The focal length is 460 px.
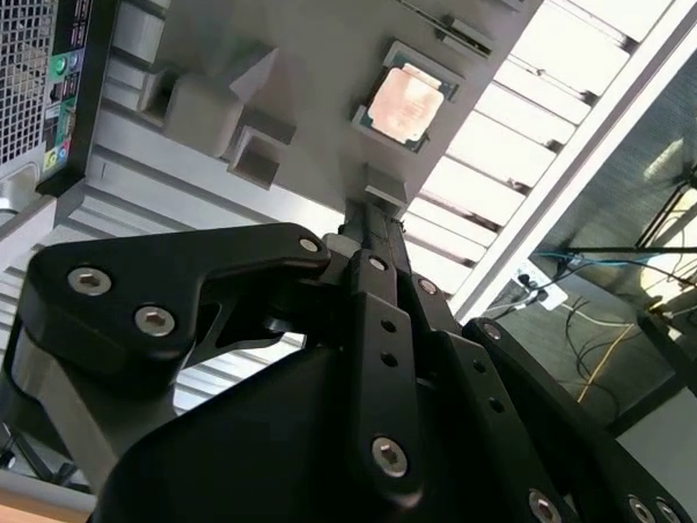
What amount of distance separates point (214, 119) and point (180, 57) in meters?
0.153

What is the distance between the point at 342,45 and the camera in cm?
30.9

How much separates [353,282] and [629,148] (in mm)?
1332

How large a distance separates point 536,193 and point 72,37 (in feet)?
1.150

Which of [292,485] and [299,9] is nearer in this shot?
[292,485]

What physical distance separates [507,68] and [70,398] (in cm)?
33.5

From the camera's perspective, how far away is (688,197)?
4.092 ft

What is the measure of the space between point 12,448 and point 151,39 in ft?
7.688

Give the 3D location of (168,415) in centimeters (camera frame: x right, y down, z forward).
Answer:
(-2.8, 2.4, 7.0)

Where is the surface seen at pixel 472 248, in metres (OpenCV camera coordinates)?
(0.108, -0.012, 0.401)

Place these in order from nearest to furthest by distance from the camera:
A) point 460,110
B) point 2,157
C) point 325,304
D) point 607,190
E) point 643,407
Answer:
point 325,304 < point 2,157 < point 460,110 < point 607,190 < point 643,407

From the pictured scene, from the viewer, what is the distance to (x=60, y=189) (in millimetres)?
330

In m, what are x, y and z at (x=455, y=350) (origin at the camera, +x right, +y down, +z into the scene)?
(0.022, 0.018, 0.096)

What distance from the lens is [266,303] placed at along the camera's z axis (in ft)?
0.350

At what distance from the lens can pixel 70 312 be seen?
2.55 inches

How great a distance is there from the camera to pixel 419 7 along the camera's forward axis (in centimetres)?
29.5

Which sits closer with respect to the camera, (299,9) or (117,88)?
(299,9)

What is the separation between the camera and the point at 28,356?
0.234 feet

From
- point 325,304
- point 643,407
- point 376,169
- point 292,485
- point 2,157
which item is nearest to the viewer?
point 292,485

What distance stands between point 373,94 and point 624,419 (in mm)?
1909

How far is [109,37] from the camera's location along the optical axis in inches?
11.80

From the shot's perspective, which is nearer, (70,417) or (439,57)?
(70,417)

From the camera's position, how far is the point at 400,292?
0.415ft
